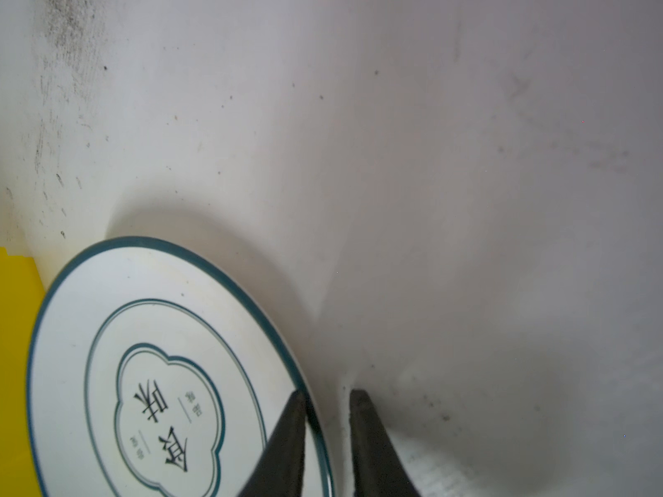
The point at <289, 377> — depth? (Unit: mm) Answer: 107 millimetres
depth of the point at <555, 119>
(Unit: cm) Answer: 6.4 centimetres
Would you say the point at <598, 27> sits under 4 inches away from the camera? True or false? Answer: true
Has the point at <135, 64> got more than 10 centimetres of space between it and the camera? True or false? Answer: true
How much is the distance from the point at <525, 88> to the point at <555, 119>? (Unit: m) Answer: 0.010 metres
